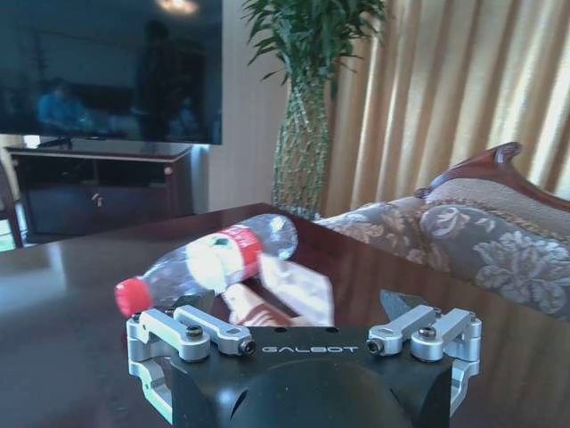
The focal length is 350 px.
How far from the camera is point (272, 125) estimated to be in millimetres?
2838

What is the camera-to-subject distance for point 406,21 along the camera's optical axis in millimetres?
2083

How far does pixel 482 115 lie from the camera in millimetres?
1896

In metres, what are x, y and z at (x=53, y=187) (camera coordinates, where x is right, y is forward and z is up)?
(-1.329, 2.016, 0.166)

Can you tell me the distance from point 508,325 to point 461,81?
198.9 cm

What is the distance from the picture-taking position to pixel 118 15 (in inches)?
75.19

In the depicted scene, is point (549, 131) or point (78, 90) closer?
point (549, 131)

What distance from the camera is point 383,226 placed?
1.30 meters

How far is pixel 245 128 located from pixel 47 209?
142.9 centimetres

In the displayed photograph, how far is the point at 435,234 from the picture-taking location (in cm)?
129.9

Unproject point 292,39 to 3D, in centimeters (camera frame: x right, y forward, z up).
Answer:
(5.6, 175.3, 89.2)

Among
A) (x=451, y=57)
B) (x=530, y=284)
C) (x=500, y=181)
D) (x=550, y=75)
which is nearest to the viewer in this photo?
(x=530, y=284)

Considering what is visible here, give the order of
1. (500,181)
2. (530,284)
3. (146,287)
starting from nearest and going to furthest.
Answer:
(146,287)
(530,284)
(500,181)

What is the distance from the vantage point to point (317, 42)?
5.676 feet

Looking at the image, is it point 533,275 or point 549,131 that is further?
point 549,131

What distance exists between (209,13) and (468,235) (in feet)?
6.04

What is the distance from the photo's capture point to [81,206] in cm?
208.1

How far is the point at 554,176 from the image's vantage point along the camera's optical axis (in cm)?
170.0

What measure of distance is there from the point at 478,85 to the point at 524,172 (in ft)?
1.74

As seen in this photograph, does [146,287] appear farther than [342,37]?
No

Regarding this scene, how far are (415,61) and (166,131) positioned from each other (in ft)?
5.18

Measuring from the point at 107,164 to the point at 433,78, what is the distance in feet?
6.53

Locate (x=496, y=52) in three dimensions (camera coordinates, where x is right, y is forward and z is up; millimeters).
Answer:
(1115, 1790, 850)
